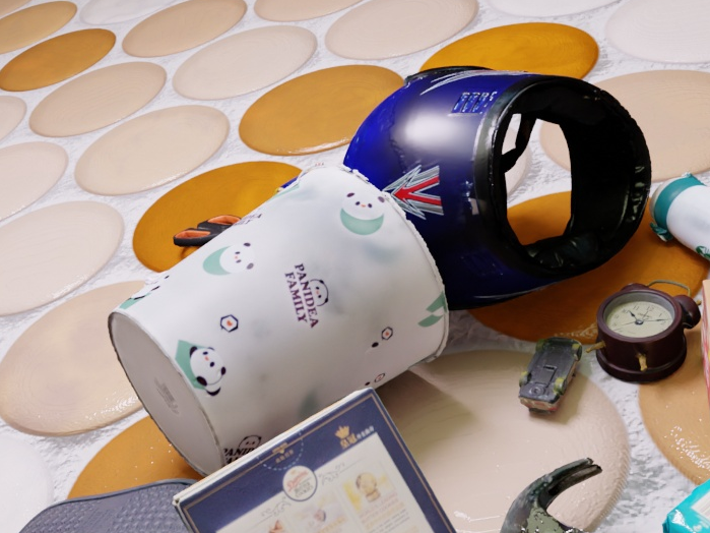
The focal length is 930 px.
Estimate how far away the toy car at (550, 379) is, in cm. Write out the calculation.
Endpoints: (565, 338), (532, 411)
True size ≈ 7.7 cm
Size in pixels = √((565 - 532)² + (411 - 338)²) = 80 px
Distance = focal length × true size / size in pixels = 930 × 7.7 / 80 = 89.5 cm
